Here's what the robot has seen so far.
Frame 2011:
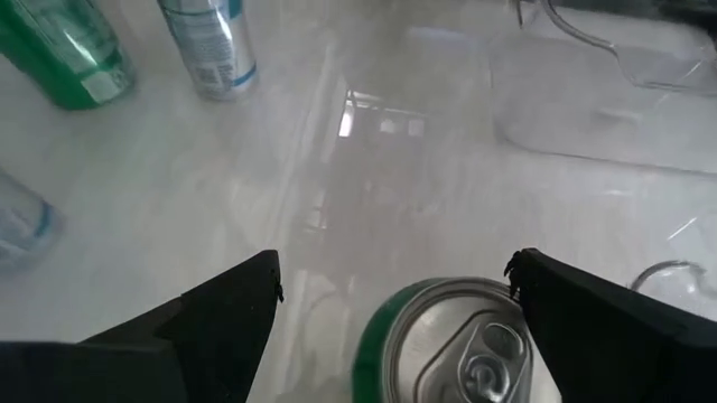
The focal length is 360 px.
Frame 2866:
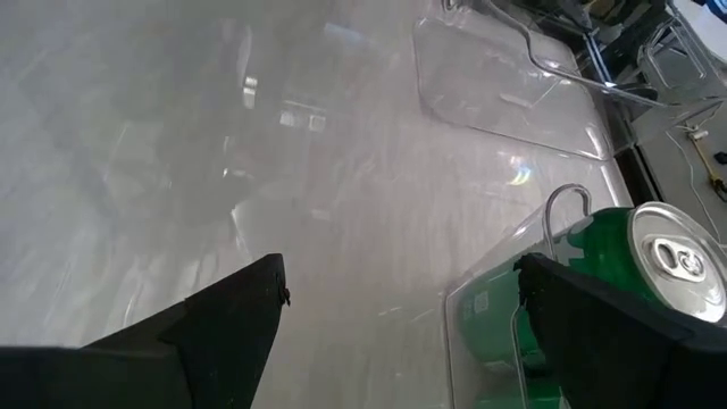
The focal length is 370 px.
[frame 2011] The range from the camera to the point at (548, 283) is 3.4 in.
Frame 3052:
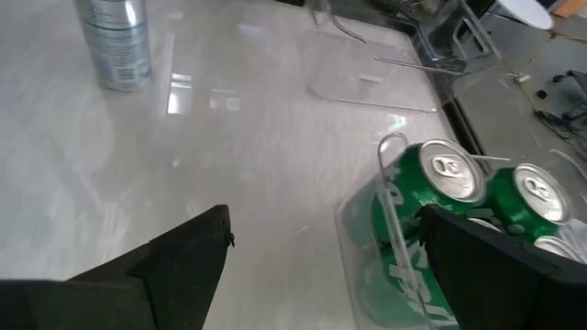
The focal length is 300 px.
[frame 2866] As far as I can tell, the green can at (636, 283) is 5.4 in from the camera.
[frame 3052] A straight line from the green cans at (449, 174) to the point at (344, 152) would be 6.5 in long.
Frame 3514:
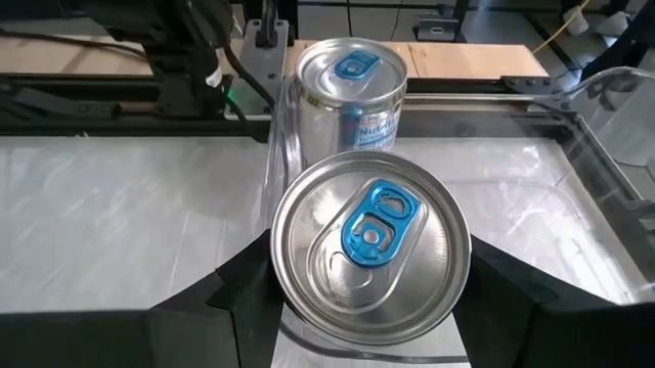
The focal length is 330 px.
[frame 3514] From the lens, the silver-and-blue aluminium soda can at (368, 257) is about 3.4 in away.
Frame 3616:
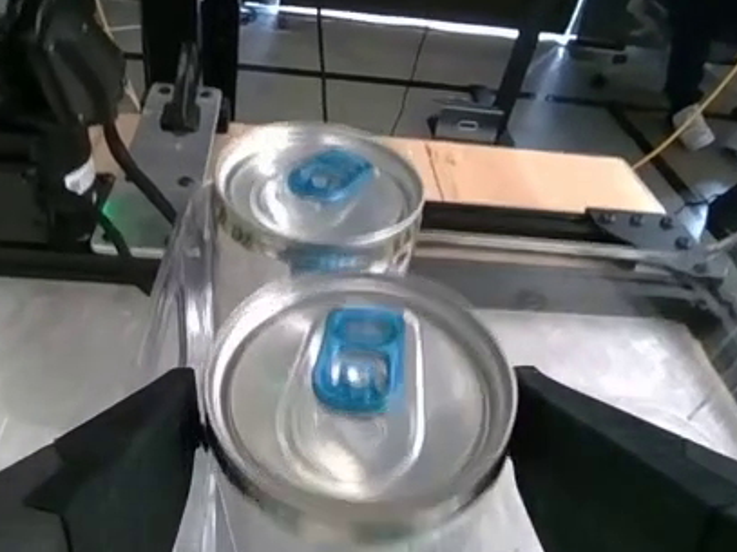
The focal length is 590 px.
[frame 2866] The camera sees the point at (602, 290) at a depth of 3.1 in.
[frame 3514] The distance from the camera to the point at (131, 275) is 9.2 in.
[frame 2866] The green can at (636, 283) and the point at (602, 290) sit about 3.1 in from each other.
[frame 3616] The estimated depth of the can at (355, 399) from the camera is 3.7 in.
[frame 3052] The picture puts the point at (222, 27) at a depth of 16.5 in.
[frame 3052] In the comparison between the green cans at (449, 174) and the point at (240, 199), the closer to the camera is the green cans at (449, 174).
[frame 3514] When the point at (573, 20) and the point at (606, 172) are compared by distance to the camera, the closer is the point at (606, 172).
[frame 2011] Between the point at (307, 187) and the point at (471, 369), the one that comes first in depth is the point at (471, 369).
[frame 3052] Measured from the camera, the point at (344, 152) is 14.6 in away.
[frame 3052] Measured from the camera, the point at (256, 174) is 12.4 in away.
